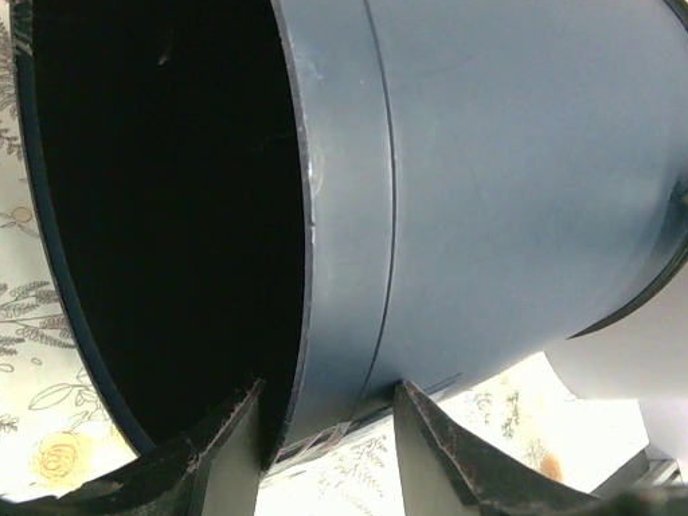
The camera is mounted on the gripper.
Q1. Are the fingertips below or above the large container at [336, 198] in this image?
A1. Below

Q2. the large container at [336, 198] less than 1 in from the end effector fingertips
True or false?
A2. False

